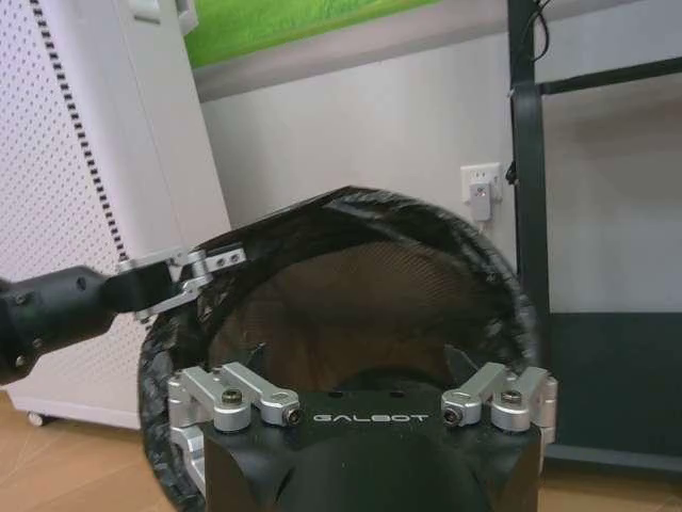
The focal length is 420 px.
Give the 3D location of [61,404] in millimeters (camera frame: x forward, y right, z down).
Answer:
(939, -621, 331)

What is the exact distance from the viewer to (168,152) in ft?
2.539

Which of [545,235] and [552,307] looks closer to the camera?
[545,235]

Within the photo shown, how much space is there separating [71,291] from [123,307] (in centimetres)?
3.4

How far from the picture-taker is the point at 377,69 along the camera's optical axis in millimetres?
949

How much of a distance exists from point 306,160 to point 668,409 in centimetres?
89.2

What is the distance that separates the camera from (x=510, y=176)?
76.7cm

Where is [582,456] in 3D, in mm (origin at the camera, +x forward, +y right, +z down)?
(597, 357, 285)

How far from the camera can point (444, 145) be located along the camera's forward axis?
3.137 ft

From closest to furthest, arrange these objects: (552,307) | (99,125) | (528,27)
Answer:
(99,125)
(528,27)
(552,307)

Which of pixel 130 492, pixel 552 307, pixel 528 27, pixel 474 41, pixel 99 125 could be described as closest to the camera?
pixel 99 125

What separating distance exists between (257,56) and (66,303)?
930 millimetres

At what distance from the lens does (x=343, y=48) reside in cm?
95.9

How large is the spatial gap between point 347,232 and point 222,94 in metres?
0.936

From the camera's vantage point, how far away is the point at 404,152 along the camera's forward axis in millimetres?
994

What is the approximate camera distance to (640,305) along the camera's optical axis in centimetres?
92.4

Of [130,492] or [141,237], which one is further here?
[130,492]

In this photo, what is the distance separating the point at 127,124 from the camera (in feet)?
2.246

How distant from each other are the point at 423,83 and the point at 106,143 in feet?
2.146

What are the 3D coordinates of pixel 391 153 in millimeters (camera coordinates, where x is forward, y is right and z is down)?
(1006, 136, -255)

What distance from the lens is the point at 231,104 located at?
3.640 ft

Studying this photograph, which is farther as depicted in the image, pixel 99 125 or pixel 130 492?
pixel 130 492

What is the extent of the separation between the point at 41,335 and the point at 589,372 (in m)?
0.822
